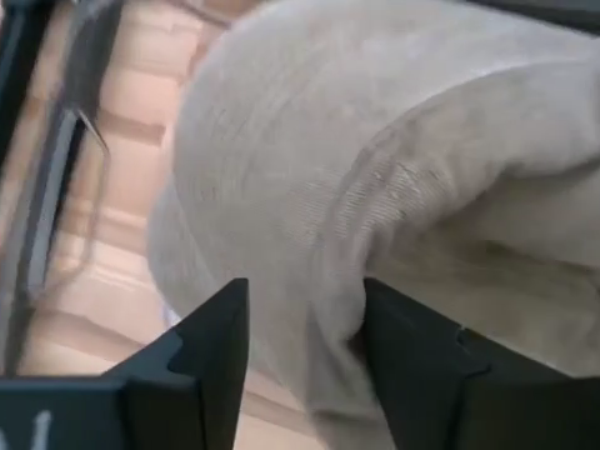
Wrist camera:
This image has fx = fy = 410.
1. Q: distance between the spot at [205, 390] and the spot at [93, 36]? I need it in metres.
0.265 metres
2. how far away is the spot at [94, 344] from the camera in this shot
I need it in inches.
9.3 inches
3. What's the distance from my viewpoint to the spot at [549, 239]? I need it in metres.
0.129 metres
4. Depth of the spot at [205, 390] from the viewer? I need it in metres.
0.060 metres
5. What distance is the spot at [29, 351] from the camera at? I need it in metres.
0.240 metres
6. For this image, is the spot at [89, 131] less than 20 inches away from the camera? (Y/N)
Y
